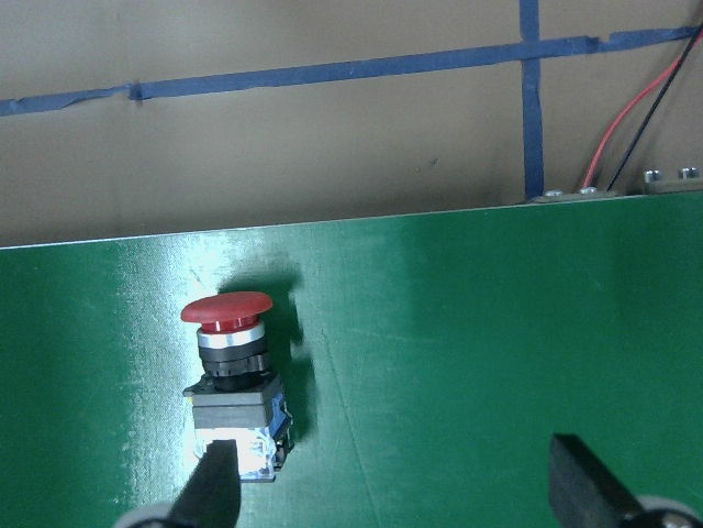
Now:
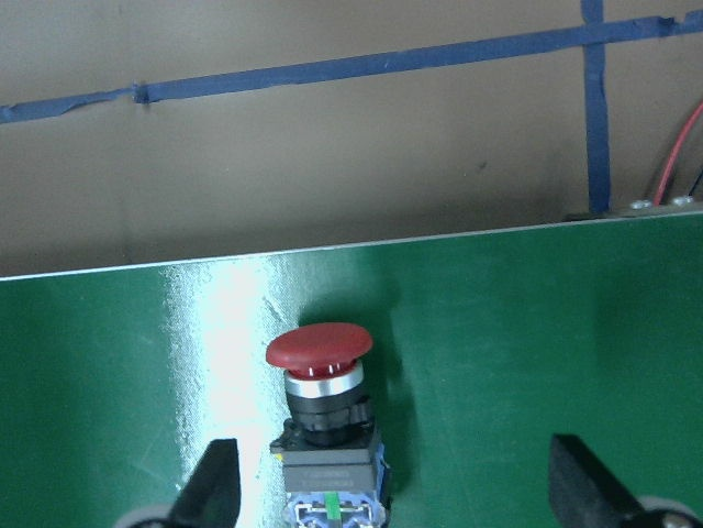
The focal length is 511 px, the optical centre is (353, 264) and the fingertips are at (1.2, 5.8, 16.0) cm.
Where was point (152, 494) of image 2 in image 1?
[90, 440]
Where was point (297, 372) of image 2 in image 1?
[206, 327]
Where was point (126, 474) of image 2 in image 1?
[70, 423]
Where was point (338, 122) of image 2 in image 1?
[309, 121]
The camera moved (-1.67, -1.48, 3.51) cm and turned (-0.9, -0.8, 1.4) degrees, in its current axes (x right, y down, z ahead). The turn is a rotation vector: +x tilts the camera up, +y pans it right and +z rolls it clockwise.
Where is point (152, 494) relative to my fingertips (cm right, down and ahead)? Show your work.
Match in image 1: (90, 440)
Lens distortion: small
Without the rotation = (90, 440) rotated by (0.9, 0.8, -1.4) degrees = (105, 436)
Disparity in y = 436 - 494 = -58 px
Pixels from centre = 436 - 264 = 172 px
Depth = (focal length · move down - pixels from centre · move ahead) / disparity = (511 · (-1.48) - 172 · 3.51) / (-58) = (-756.28 - 603.72) / (-58) = -1360 / (-58) = 23.4 cm
Right of the camera = (x - centre x) · depth / focal length = (152 - 353) · 23.4 / 511 = -9.2 cm
Down from the camera = (y - centre y) · depth / focal length = (494 - 264) · 23.4 / 511 = 10.5 cm
Offset = (right, down, depth) - fingertips = (-9.2, 10.5, 23.4) - (1.2, 5.8, 16.0) = (-10.4, 4.7, 7.4) cm
Between the fingers? no
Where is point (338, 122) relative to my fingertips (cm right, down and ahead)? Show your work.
Match in image 1: (309, 121)
Lens distortion: small
Without the rotation = (309, 121) rotated by (0.9, 0.8, -1.4) degrees = (312, 114)
Disparity in x = 312 - 338 = -26 px
Pixels from centre = 312 - 353 = -41 px
Depth = (focal length · move right - pixels from centre · move ahead) / disparity = (511 · (-1.67) - (-41) · 3.51) / (-26) = (-853.37 - (-143.91)) / (-26) = -709.46 / (-26) = 27.3 cm
Right of the camera = (x - centre x) · depth / focal length = (338 - 353) · 27.3 / 511 = -0.8 cm
Down from the camera = (y - centre y) · depth / focal length = (122 - 264) · 27.3 / 511 = -7.6 cm
Offset = (right, down, depth) - fingertips = (-0.8, -7.6, 27.3) - (1.2, 5.8, 16.0) = (-2.0, -13.4, 11.3) cm
Between the fingers? no
